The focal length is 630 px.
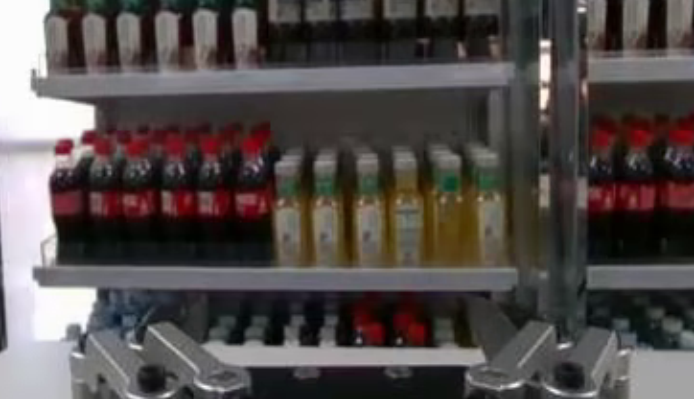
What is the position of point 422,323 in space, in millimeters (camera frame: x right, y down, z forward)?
(139, 229, 1213)

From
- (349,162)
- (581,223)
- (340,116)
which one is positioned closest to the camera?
(581,223)

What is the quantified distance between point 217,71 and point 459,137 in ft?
2.00

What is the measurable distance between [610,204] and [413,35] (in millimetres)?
466

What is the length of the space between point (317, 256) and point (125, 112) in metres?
0.66

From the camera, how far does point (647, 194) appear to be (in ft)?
3.79

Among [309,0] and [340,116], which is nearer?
[309,0]

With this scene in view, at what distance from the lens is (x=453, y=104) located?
1462mm

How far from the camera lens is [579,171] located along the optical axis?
3.381 ft

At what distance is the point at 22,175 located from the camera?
183.4cm

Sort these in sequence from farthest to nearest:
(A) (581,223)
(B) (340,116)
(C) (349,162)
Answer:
(B) (340,116) > (C) (349,162) > (A) (581,223)

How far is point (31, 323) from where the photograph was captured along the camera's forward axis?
1643 millimetres

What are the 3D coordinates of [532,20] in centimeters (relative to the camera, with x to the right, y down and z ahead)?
(30.7, -29.9, 104.8)

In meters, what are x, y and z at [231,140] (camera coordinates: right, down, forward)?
(-0.232, -0.117, 1.238)

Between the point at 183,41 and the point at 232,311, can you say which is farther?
the point at 232,311

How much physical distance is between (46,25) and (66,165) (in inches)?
10.60

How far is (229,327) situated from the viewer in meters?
1.32

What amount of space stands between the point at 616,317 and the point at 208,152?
89.5 centimetres

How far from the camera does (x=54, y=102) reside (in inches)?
69.42

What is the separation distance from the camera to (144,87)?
1.13 metres

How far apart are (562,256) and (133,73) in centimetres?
81.6

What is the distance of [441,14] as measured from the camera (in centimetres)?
114.8

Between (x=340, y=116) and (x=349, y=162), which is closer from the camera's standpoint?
(x=349, y=162)
